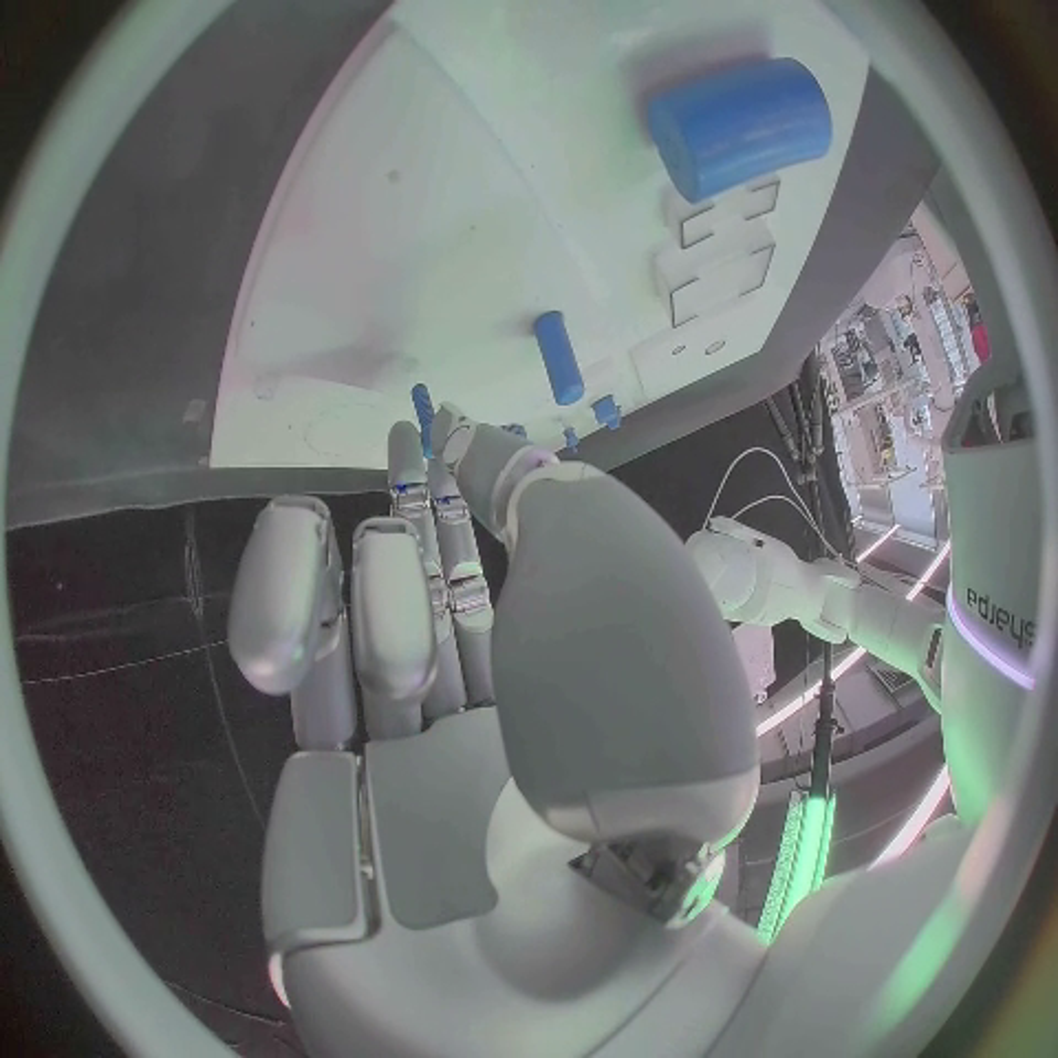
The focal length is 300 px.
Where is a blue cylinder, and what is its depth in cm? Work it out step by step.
Location: (563, 373)
Opposite edges: (545, 313), (572, 401)
Span in pixels = √((572 − 545)² + (401 − 313)²) = 92 px
Real span ≈ 4.2 cm
Depth = focal length × real span / span in pixels = 300 × 4.2 / 92 = 13.7 cm
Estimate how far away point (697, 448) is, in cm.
66.7
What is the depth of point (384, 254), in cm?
8.9
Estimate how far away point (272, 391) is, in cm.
12.0
